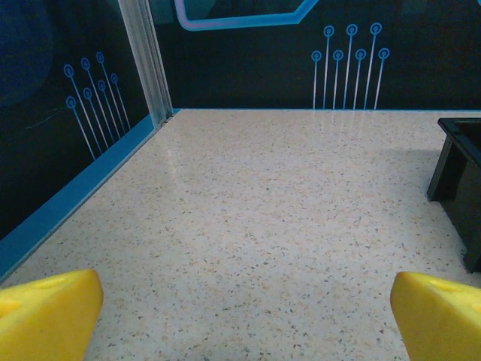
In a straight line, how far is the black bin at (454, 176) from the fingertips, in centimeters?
27.1 cm
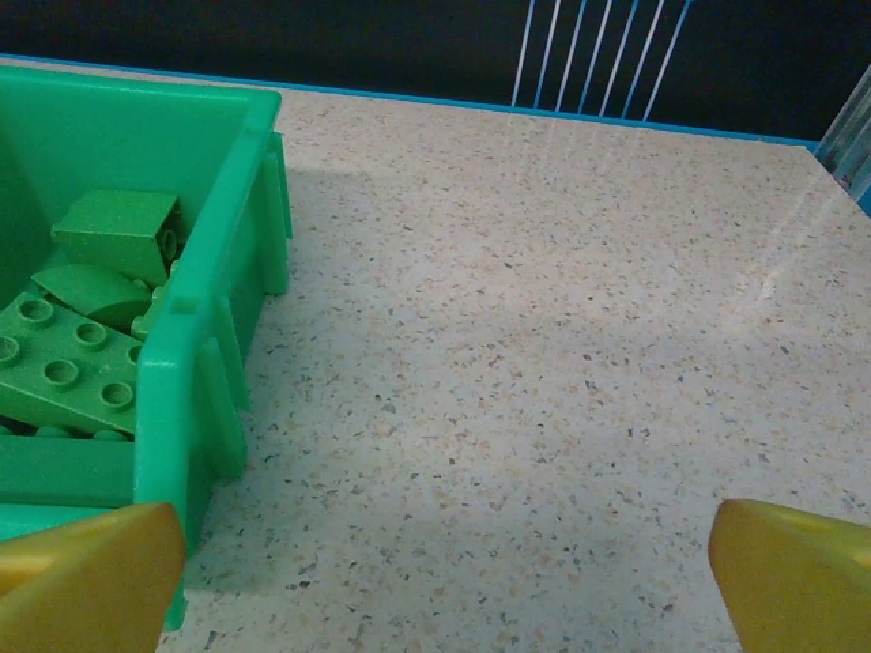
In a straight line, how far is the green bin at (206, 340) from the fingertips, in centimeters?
7.5 cm
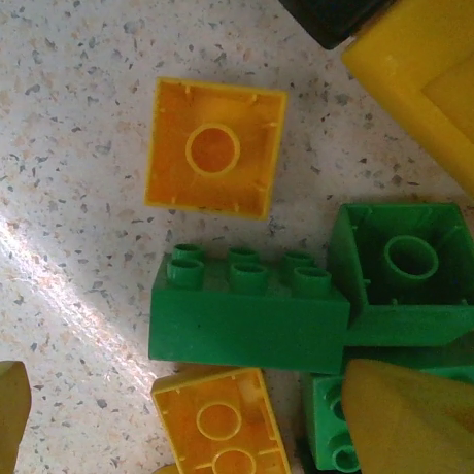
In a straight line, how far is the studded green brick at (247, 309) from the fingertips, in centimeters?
2.2 cm
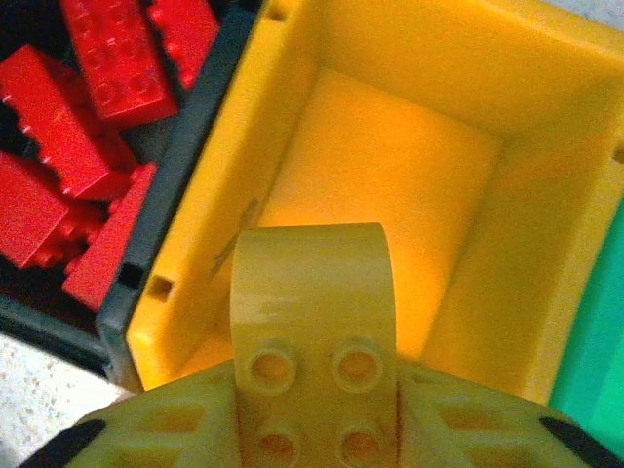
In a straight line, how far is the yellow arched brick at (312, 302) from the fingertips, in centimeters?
3.0 cm
